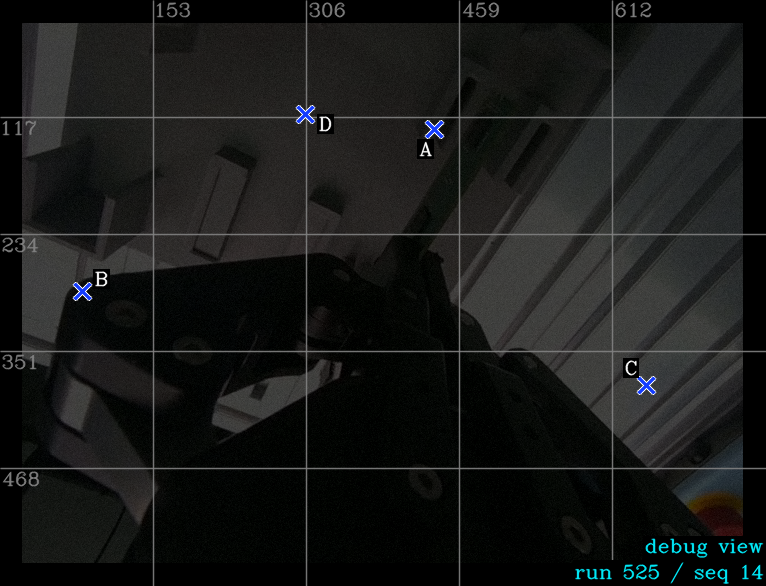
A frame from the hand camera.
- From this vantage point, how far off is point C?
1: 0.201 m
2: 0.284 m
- 2
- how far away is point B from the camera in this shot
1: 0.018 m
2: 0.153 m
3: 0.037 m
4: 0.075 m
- 4
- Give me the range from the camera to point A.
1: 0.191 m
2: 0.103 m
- 1
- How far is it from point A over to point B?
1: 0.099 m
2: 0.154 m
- 2
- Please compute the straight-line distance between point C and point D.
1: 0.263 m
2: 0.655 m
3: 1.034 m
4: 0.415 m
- 1
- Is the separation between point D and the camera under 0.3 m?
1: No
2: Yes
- 2
